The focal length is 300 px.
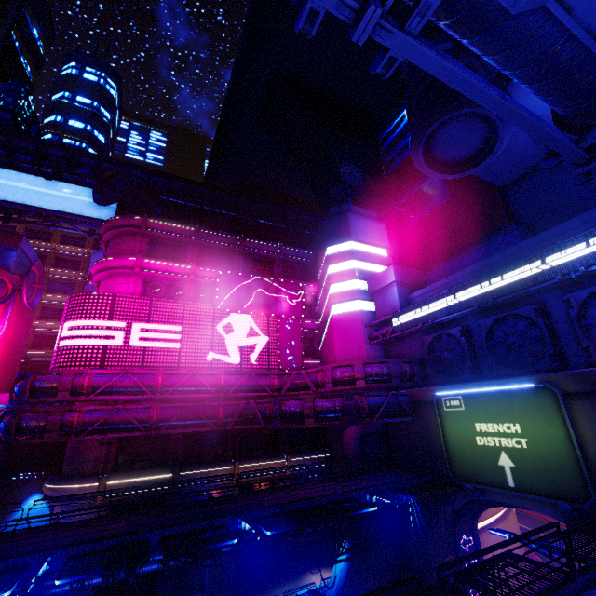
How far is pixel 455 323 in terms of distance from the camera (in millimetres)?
24688

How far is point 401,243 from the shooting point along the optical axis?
130ft

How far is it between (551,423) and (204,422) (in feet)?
75.6

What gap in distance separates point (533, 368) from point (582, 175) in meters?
17.1

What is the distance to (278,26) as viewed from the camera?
137ft

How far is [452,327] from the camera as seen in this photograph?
24188 mm

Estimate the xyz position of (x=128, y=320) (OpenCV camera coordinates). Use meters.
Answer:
(-14.77, 1.98, 25.91)

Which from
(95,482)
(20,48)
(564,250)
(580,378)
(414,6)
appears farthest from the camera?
(20,48)

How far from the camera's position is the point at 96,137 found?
74.3m

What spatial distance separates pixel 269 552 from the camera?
54.7ft

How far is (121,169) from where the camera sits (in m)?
32.6

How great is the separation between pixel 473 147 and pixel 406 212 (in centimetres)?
2040

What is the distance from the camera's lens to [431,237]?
3534 centimetres

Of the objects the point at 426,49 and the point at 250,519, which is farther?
the point at 250,519

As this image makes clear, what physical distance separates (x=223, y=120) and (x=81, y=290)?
42.3m

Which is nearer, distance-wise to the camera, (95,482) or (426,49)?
(426,49)

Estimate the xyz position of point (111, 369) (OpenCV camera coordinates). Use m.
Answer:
(-15.75, 6.01, 25.14)

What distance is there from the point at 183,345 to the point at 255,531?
1768 centimetres

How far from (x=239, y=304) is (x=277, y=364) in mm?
7310

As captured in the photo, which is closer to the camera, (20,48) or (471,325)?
(471,325)

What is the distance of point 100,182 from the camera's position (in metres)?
32.9

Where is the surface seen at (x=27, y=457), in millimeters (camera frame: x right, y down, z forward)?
(-28100, 16589, 30953)

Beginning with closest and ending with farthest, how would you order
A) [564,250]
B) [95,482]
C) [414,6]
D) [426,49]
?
[414,6], [426,49], [564,250], [95,482]
